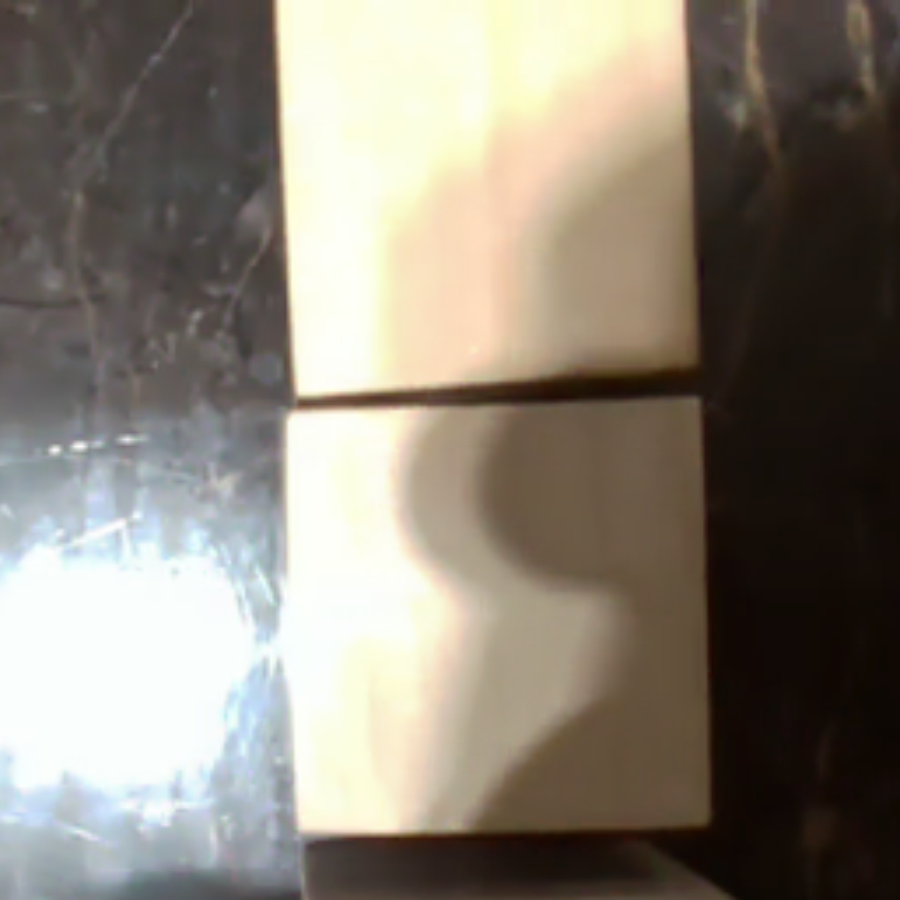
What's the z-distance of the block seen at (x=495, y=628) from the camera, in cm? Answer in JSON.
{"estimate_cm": 18.6}

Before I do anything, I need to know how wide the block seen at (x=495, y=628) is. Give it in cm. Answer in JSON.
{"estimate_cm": 4.9}

